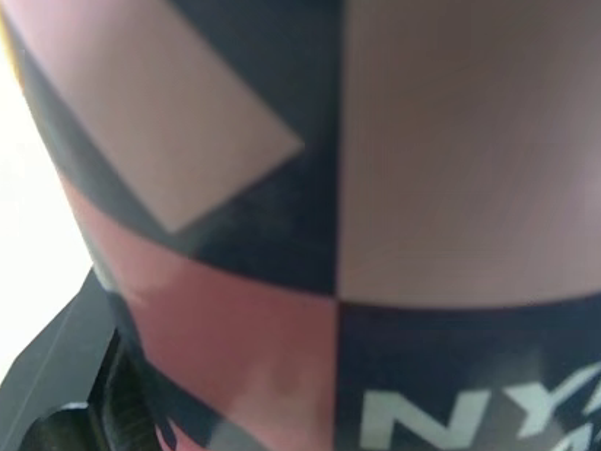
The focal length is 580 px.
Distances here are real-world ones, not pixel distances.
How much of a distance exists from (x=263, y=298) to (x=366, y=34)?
0.023m

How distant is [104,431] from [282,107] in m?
0.042

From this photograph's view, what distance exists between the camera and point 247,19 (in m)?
0.033

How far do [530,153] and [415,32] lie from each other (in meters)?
0.011

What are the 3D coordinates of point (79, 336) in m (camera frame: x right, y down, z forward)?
(-0.025, 0.012, 0.064)

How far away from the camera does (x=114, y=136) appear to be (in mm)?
42

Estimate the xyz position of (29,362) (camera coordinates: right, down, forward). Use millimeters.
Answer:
(-29, 15, 62)

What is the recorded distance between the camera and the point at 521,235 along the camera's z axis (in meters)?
0.039

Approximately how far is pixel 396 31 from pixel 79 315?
2.02 inches

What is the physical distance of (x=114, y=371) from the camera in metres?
0.062

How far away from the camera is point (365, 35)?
1.27 inches

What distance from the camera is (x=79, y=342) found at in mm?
64

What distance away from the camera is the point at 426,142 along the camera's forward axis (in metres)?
0.035

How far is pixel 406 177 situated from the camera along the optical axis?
3.7 centimetres

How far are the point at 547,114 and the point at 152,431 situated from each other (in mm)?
56

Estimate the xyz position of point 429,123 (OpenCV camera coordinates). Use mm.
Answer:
(8, -6, 35)

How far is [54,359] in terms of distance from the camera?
0.204ft
